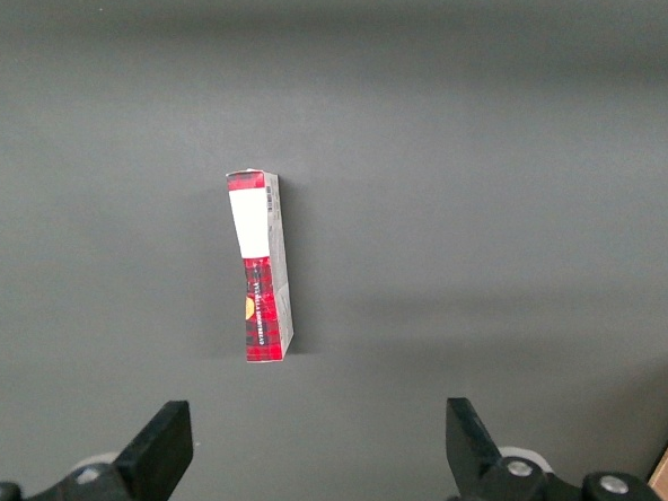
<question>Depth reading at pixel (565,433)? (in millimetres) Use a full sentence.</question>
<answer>In this image, the depth of pixel (565,433) is roughly 566 millimeters.</answer>
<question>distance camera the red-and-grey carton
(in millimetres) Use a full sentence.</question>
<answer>Measured from the camera, the red-and-grey carton is 477 millimeters away.</answer>
